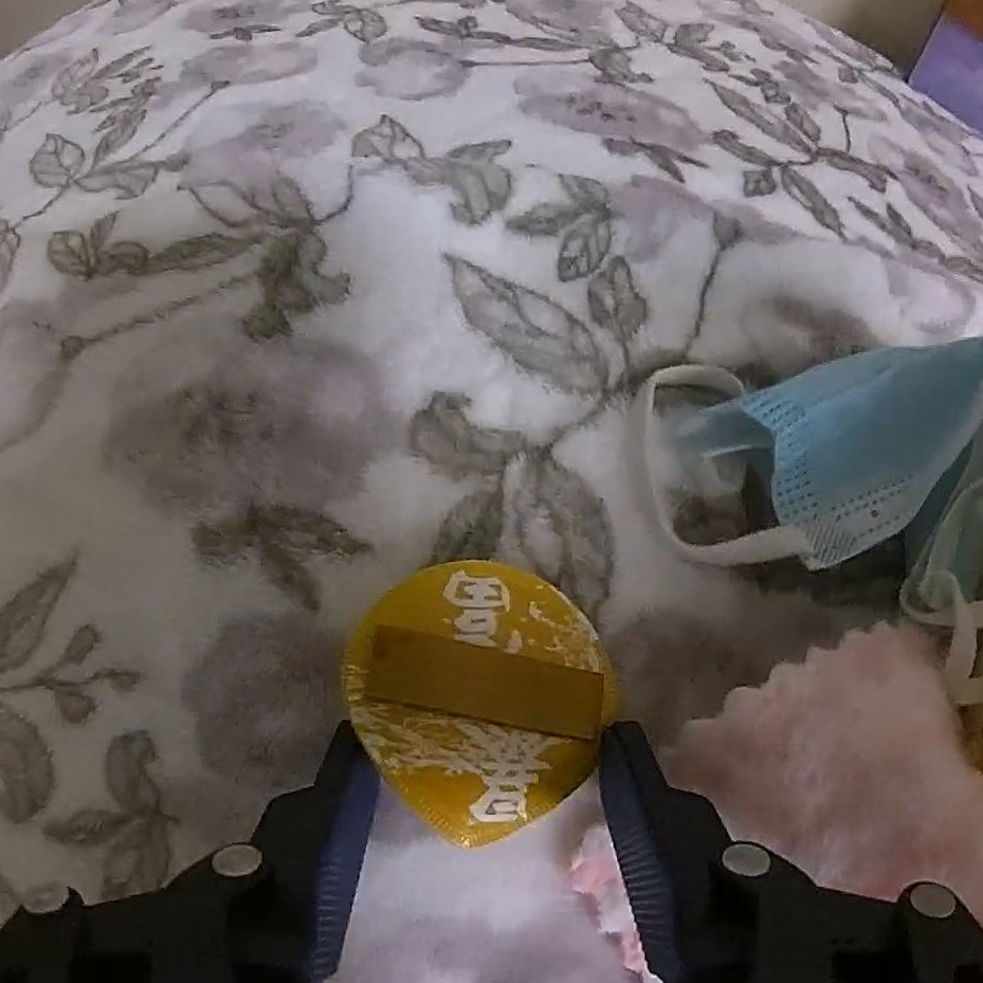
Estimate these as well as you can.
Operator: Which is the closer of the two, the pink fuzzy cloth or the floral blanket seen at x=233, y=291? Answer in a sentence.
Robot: The pink fuzzy cloth is nearer.
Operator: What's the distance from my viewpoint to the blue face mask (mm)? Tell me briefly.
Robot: About 126 mm from the camera.
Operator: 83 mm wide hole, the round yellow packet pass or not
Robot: Yes
